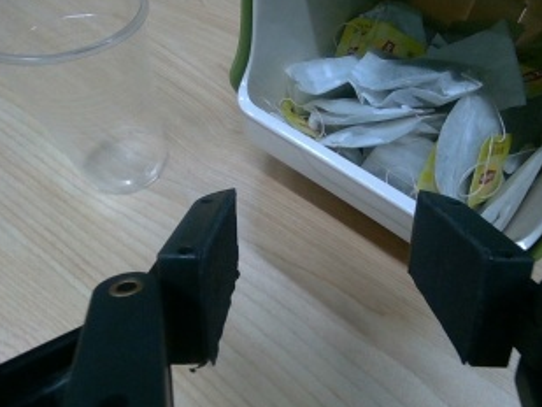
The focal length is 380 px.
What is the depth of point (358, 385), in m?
0.163
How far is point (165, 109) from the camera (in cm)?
25.6
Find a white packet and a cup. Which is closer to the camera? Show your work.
White packet: at (472, 125), depth ≈ 15.8 cm
Cup: at (64, 39), depth ≈ 18.3 cm
Compare the depths: 15.8 < 18.3
Answer: white packet
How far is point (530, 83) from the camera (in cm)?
18.4
